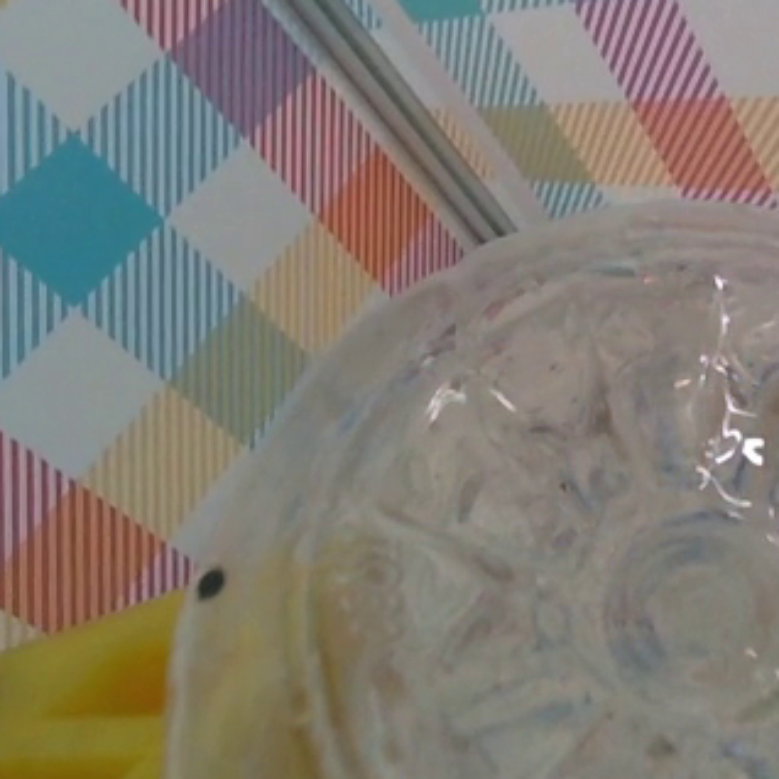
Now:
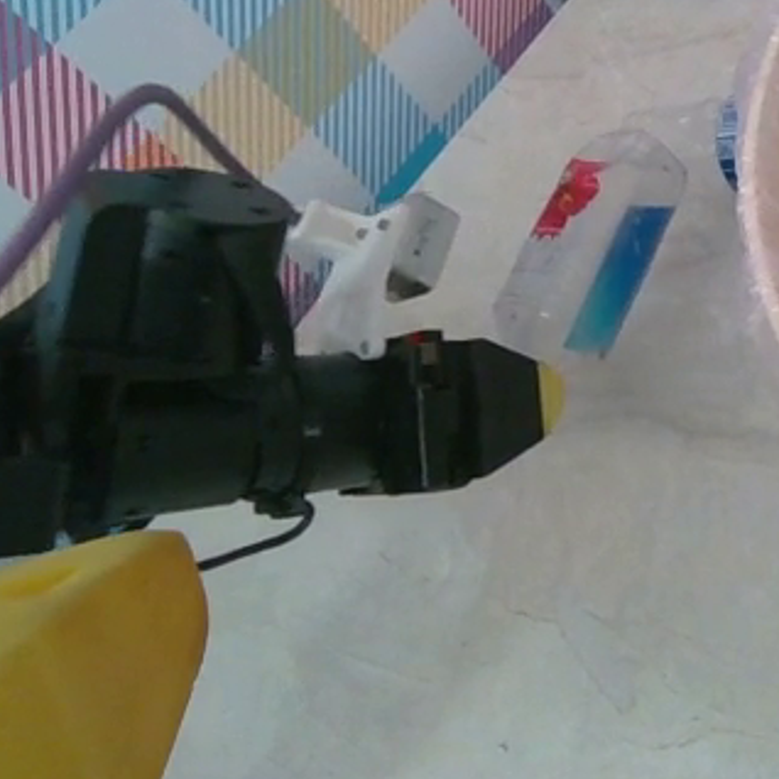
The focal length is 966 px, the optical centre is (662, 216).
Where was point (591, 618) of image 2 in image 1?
out of view
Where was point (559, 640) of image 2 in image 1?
out of view
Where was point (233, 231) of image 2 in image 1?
moved
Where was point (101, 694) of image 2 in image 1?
on the gripper
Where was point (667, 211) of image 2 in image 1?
hidden
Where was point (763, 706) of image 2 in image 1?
out of view
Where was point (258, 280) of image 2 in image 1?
moved
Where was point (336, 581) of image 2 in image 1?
out of view
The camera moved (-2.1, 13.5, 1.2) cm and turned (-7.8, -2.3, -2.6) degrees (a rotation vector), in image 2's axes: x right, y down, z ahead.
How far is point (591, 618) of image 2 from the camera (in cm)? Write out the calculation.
In image 1: out of view, so can't triangulate
Depth by eye: about 47.7 cm
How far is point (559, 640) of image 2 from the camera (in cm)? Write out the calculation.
In image 1: out of view, so can't triangulate
Depth by eye: about 47.6 cm
